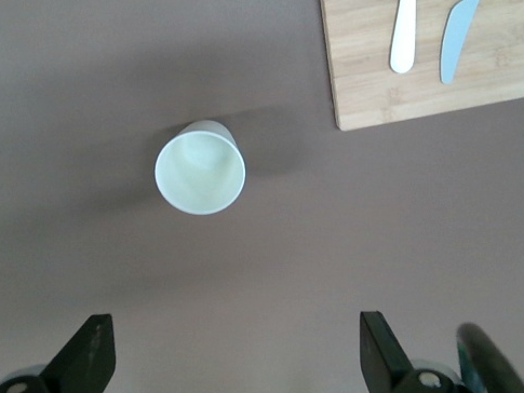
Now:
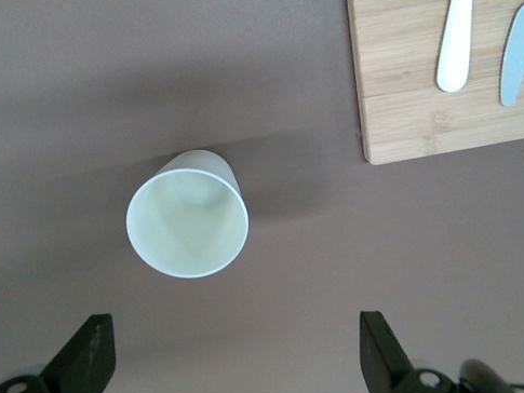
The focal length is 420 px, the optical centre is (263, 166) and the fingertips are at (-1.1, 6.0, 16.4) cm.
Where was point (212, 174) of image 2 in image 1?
[219, 136]
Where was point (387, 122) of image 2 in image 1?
[353, 97]
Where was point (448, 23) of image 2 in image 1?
[398, 19]
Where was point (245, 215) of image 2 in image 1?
[243, 167]
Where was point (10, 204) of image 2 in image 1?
[54, 165]
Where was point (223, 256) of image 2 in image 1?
[226, 198]
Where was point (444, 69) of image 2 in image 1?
[396, 55]
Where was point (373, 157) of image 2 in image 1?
[342, 124]
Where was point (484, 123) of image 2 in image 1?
[429, 97]
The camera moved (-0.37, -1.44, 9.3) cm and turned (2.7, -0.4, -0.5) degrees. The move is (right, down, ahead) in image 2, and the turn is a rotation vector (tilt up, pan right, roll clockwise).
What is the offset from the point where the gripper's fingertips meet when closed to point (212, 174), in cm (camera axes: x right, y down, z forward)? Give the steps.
In image 1: (219, 136)
Lens distortion: small
Corrected for the turn = (219, 136) rotated by (-2.7, 0.4, 0.5) degrees = (222, 155)
Parallax in y = 155 - 174 = -19 px
Pixels from centre = 155 - 166 = -11 px
Depth = (focal length * move down - pixels from centre * move ahead) / parallax = (420 * (-1.44) - (-11) * 9.3) / (-19) = (-604.8 - (-102.3)) / (-19) = -502.5 / (-19) = 26.4 cm
Right of the camera = (x - centre x) * depth / focal length = (212 - 263) * 26.4 / 420 = -3.2 cm
Down from the camera = (y - centre y) * depth / focal length = (174 - 166) * 26.4 / 420 = 0.5 cm
Offset = (right, down, depth) - fingertips = (-3.2, 0.5, 26.4) - (-1.1, 6.0, 16.4) = (-2.1, -5.5, 10.0) cm
Between the fingers? no
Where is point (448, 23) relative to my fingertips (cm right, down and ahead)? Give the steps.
In image 1: (398, 19)
Lens distortion: small
Corrected for the turn = (398, 19) rotated by (-2.7, 0.4, 0.5) degrees = (400, 42)
Parallax in x = 400 - 448 = -48 px
Pixels from centre = 400 - 263 = 137 px
Depth = (focal length * move right - pixels from centre * move ahead) / parallax = (420 * (-0.37) - 137 * 9.3) / (-48) = (-155.4 - 1274.1) / (-48) = -1429.5 / (-48) = 29.8 cm
Right of the camera ~ 13.3 cm
Down from the camera ~ -10.4 cm
Offset = (right, down, depth) - fingertips = (13.3, -10.4, 29.8) - (-1.1, 6.0, 16.4) = (14.4, -16.4, 13.4) cm
Between the fingers? no
